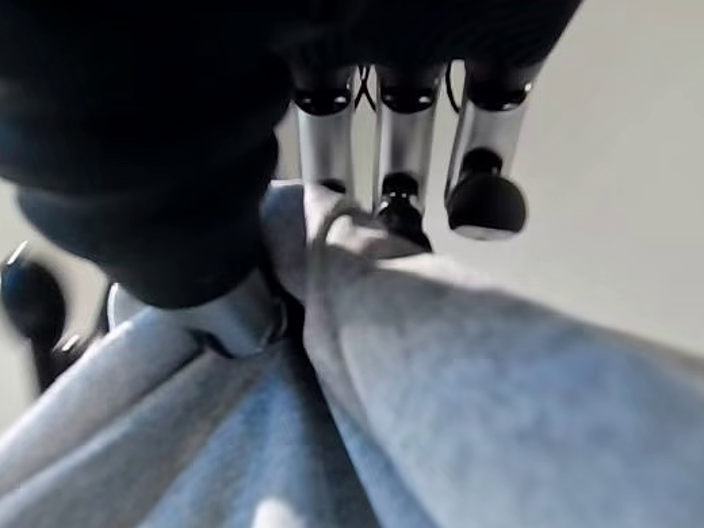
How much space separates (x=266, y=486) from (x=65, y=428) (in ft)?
0.121

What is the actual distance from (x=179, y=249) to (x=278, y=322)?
0.030 metres

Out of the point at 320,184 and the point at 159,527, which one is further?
the point at 320,184

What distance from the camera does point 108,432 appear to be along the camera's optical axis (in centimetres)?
7.5

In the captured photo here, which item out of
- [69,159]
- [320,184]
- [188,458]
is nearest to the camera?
[69,159]

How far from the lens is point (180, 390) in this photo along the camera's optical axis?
0.081 metres

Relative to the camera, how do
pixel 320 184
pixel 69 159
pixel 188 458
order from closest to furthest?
pixel 69 159 → pixel 188 458 → pixel 320 184

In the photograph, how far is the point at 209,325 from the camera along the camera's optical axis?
85mm

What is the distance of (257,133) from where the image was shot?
2.52 inches

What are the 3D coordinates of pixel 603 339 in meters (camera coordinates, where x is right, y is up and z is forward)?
(0.038, -0.011, 0.065)

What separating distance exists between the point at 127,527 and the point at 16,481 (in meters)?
0.019

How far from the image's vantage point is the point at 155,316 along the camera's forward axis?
0.287ft

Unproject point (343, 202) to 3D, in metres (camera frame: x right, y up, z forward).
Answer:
(-0.003, 0.018, 0.121)

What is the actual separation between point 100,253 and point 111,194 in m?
0.013

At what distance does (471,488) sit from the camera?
0.059 metres

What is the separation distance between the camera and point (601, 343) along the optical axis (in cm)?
6.4

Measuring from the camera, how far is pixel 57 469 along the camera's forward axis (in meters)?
0.070

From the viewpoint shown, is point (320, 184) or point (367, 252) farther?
point (320, 184)

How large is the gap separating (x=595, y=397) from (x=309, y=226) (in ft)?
0.229

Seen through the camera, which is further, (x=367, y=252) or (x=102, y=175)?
(x=367, y=252)

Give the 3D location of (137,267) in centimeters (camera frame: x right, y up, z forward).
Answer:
(-3.6, -0.1, 7.1)

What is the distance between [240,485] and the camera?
0.071 metres

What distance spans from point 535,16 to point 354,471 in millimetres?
82
